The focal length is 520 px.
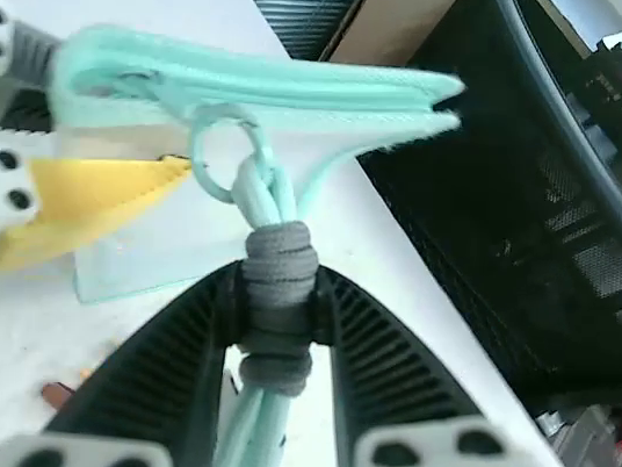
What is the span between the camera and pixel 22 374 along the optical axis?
0.31 m

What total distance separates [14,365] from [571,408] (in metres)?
0.59

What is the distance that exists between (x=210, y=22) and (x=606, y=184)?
436 mm

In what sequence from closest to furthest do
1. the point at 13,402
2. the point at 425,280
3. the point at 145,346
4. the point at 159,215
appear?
1. the point at 145,346
2. the point at 13,402
3. the point at 159,215
4. the point at 425,280

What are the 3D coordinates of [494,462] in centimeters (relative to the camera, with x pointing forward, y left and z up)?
(7.9, -2.7, -3.4)

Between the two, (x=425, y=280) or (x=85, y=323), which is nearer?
(x=85, y=323)

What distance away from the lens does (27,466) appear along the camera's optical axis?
74mm

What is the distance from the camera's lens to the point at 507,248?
616 mm

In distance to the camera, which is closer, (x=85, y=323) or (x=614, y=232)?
(x=85, y=323)

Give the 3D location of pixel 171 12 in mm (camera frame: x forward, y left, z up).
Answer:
(552, 148, 235)

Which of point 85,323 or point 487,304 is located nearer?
point 85,323

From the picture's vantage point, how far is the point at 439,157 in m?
0.67

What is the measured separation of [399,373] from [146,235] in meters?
0.33

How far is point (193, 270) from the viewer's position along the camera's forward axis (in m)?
0.41

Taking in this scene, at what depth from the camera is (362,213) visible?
21.37 inches

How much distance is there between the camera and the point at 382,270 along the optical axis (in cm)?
51.4

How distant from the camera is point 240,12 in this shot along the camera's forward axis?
2.028ft

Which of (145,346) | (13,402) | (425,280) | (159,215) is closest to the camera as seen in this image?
(145,346)

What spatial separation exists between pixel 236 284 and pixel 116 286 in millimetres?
264

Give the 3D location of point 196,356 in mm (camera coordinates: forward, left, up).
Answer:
(103, 22, -24)

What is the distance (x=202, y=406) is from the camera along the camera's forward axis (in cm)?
9.5

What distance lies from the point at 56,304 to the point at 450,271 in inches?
19.92
